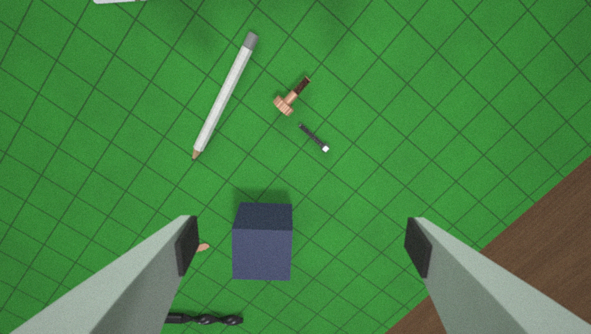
what in-plane offset gets the end effector aligned with the pencil in the wrist cam view
Answer in inches. Return JSON. Use signs: + is right and up.
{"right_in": -2.5, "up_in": 1.4}
How far apart are the fingertips and the drill bit in inches? Return JSON.
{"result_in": 11.8}
sideways + vertical offset from gripper axis to the block
Answer in inches. Return JSON. Count right and up as positive.
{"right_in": -1.2, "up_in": -3.5}
What translation, sideways and vertical only, points the jaws at the bolt at (290, 97) in inches? Return JSON. Positive means right and up.
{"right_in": -0.2, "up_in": 1.2}
What left-right shift would put the TCP in line with the bolt at (315, 138) in inches? Return JSON. Count right as positive.
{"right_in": 0.6}
